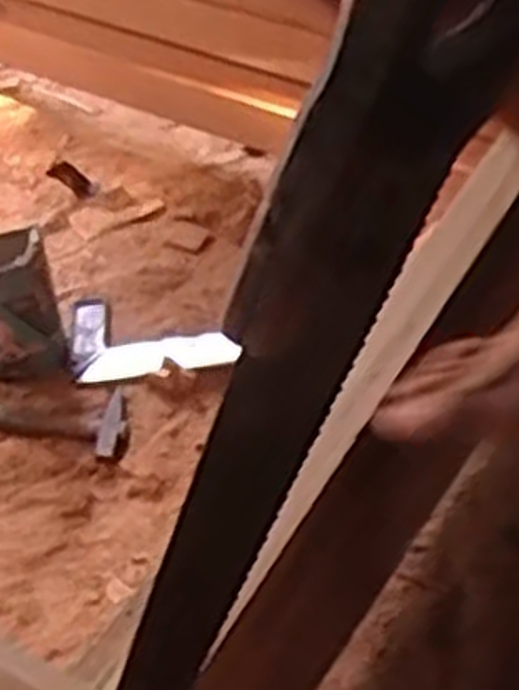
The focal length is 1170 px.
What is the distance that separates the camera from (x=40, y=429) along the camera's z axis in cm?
119.9

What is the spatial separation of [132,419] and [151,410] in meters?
0.021

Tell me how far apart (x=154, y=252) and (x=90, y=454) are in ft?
0.980

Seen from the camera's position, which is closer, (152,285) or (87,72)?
(152,285)

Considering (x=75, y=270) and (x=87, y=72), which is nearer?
(x=75, y=270)

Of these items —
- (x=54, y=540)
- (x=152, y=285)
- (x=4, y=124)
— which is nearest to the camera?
(x=54, y=540)

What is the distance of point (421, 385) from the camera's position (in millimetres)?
701

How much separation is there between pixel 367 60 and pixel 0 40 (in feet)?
4.525

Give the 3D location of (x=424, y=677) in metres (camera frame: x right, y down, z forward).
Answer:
(0.144, 0.291, 1.022)

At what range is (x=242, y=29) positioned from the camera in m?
1.357

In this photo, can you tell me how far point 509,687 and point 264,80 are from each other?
722 millimetres

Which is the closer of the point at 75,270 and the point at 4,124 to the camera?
the point at 75,270

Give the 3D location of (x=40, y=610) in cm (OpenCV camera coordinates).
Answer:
(-20.3, 24.8, 106.5)

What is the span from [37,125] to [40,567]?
692mm

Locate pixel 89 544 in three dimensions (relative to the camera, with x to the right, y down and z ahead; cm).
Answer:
(-16.5, 19.3, 111.7)

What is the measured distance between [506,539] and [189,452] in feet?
1.056

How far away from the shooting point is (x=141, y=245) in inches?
54.47

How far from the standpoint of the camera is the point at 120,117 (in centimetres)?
157.3

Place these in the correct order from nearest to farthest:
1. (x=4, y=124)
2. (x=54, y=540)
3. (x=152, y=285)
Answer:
(x=54, y=540)
(x=152, y=285)
(x=4, y=124)

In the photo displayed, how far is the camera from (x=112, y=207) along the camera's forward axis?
1.435m

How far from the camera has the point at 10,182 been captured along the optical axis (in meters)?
1.476

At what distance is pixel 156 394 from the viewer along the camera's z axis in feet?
3.981

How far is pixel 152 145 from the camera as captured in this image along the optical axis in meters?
1.525
